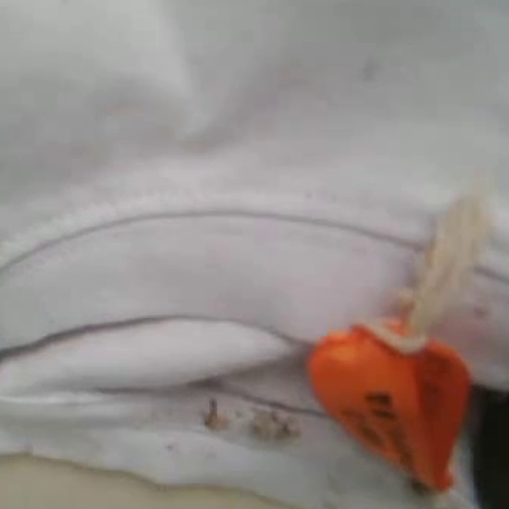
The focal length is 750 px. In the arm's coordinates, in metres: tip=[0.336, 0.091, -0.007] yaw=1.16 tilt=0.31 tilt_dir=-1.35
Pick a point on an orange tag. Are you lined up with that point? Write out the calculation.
Orange tag: at (393, 399)
Going straight down, the gripper lands at: (204, 379)
Offset right in the image: about 0.029 m
Offset up in the image: about 0.014 m (measured in the arm's xy plane; from this camera angle, the point appears below the landing spot)
Image right, in the arm's axes = (cos(yaw), sin(yaw)) = (cos(1.16), sin(1.16)) = (0.399, 0.917)
Image up, in the arm's axes = (-sin(yaw), cos(yaw)) = (-0.917, 0.399)
Move = offset right * image right + offset up * image up = 0.029 * (0.399, 0.917) + 0.014 * (-0.917, 0.399) = (-0.001, 0.032) m
New position = tip + move = (0.336, 0.091) + (-0.001, 0.032) = (0.335, 0.123) m
Distance to move = sqrt((-0.001)^2 + 0.032^2) = 0.032 m
Lined up (within 0.02 m)? 0.032 >= 0.02, so no
